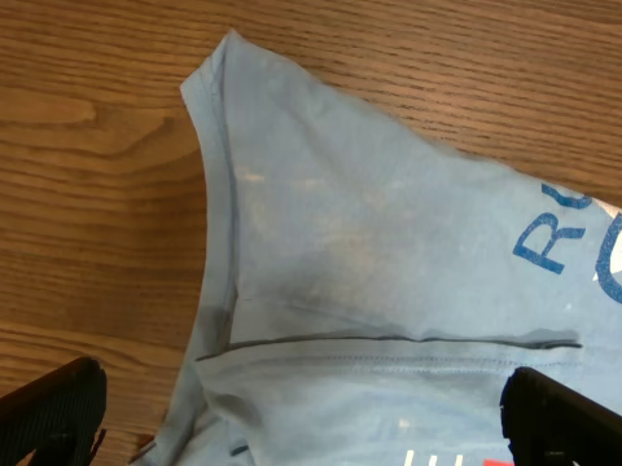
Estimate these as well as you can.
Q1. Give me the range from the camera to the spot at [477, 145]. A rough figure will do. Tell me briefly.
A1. Estimated at 22 cm.

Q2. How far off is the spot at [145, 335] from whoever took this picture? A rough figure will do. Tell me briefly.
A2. The depth is 23 cm.

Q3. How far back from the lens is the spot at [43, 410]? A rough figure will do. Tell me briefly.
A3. About 7 cm.

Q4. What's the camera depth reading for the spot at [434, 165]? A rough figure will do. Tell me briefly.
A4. Close to 21 cm.

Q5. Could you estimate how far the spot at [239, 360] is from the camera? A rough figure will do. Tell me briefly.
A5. The spot at [239, 360] sits about 22 cm away.

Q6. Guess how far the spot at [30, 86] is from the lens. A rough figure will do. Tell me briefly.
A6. About 21 cm.

